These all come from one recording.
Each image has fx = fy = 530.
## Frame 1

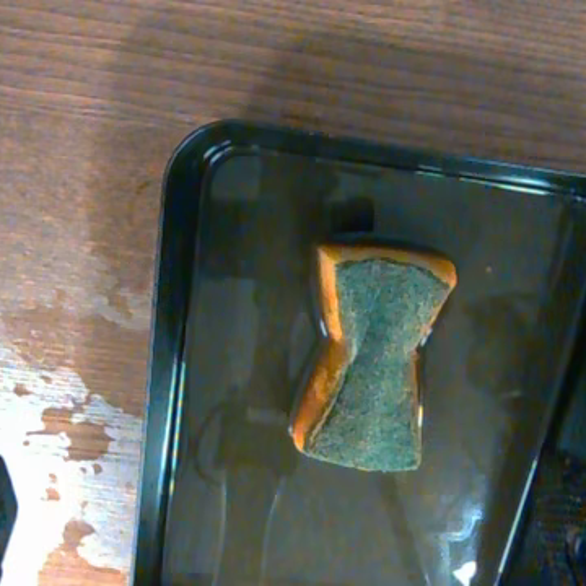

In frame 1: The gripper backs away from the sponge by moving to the left.
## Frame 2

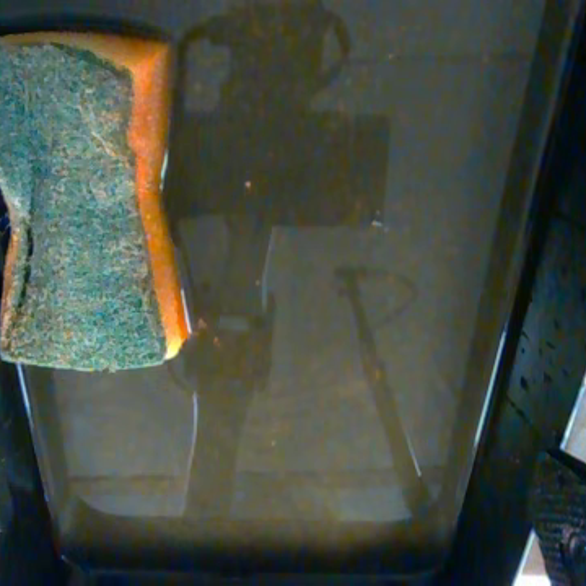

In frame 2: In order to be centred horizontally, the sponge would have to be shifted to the right.
